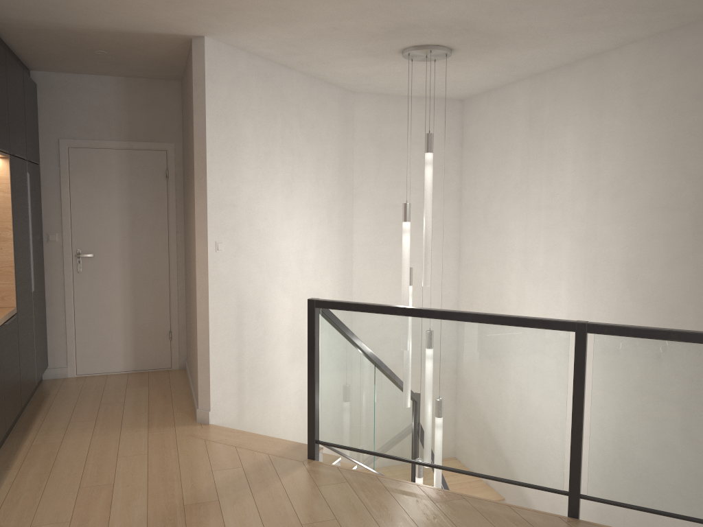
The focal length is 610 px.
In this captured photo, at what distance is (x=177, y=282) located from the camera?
5737 mm

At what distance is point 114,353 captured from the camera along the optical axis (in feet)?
18.5

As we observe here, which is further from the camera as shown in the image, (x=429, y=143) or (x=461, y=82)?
(x=461, y=82)

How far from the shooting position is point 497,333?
3198mm

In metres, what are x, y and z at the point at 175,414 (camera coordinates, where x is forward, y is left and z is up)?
(4.57, 1.32, -1.13)

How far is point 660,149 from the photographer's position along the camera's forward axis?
401 centimetres

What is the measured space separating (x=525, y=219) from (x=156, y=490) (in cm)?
376

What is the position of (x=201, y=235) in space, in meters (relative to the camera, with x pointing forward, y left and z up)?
(4.26, 1.05, 0.20)

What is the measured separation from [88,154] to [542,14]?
12.9ft

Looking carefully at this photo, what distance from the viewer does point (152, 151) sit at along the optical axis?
18.3 ft

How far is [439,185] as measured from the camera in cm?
650

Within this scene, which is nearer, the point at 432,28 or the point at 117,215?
the point at 432,28

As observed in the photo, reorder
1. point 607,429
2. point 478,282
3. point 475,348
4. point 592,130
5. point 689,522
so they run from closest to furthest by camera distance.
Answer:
point 607,429
point 475,348
point 689,522
point 592,130
point 478,282

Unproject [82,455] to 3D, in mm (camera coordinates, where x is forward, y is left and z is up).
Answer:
(3796, 1676, -1201)

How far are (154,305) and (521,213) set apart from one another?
3.49 metres

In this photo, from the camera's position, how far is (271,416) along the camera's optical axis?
506 cm

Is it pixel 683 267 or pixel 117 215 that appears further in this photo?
pixel 117 215

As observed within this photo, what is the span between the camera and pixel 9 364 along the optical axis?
3.98 meters

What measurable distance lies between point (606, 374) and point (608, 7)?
2.07 metres

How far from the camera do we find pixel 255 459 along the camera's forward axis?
3.76 metres

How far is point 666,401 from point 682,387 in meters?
0.10

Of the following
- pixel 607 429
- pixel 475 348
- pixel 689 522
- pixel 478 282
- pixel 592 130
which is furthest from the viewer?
pixel 478 282

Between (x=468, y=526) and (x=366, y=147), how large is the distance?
4084 millimetres
